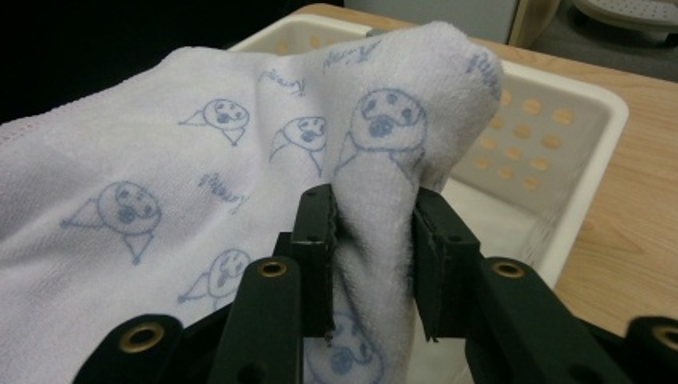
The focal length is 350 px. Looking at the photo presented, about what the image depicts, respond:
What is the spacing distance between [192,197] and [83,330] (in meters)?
0.046

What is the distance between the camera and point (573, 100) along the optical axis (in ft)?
0.530

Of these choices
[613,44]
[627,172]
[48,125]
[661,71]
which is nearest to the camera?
[48,125]

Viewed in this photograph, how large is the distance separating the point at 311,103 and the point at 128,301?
85 mm

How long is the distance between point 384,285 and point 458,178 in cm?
16.5

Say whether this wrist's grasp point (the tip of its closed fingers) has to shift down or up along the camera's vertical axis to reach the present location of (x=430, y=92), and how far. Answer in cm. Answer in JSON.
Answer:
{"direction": "up", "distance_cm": 3.2}

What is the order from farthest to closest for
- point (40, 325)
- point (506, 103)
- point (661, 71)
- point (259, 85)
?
point (661, 71)
point (506, 103)
point (259, 85)
point (40, 325)

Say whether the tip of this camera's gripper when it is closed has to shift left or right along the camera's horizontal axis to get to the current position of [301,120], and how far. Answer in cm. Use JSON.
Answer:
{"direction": "left", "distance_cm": 2.2}

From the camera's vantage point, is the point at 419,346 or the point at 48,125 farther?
the point at 419,346

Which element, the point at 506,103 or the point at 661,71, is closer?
the point at 506,103

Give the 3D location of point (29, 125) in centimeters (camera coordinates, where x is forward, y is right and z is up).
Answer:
(11.6, -10.4, 2.2)

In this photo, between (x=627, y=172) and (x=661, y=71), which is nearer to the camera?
(x=627, y=172)

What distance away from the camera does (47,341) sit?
95 mm

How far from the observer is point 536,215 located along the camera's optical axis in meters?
0.206

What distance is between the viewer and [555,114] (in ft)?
0.559

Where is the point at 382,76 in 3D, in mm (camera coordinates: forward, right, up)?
(92, 12, 31)

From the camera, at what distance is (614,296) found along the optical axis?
17.7 cm

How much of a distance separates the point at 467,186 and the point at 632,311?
0.105 m

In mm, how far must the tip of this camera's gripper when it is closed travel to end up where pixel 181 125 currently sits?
85

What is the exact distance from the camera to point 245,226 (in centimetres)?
10.1

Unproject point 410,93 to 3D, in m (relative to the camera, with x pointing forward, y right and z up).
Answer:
(0.088, 0.018, 0.025)

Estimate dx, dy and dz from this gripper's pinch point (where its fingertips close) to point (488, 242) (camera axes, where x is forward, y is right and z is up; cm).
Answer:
(9.0, 7.9, -2.3)

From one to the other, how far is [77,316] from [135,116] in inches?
3.21

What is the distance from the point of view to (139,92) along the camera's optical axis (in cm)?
16.0

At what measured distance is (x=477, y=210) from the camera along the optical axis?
217 millimetres

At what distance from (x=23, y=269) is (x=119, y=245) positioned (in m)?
0.026

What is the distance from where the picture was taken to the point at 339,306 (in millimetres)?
90
